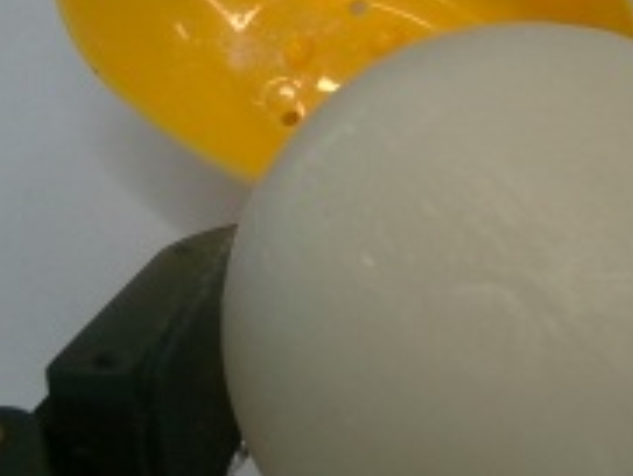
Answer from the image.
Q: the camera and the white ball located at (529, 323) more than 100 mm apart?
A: no
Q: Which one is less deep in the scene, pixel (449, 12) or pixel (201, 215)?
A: Pixel (449, 12) is closer.
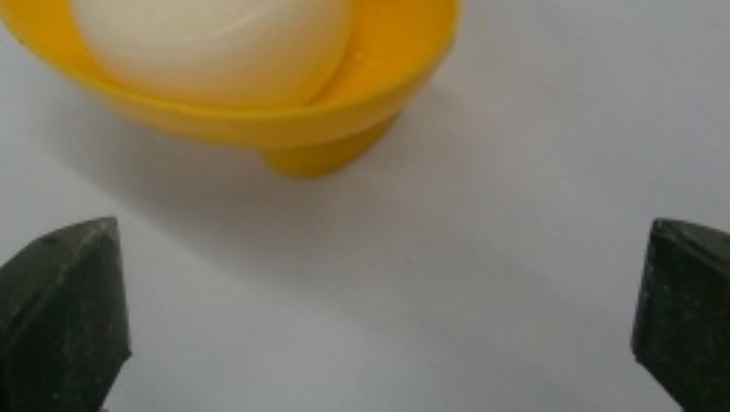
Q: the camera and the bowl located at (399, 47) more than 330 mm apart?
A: no
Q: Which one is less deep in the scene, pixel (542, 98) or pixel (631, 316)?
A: Pixel (631, 316) is closer.
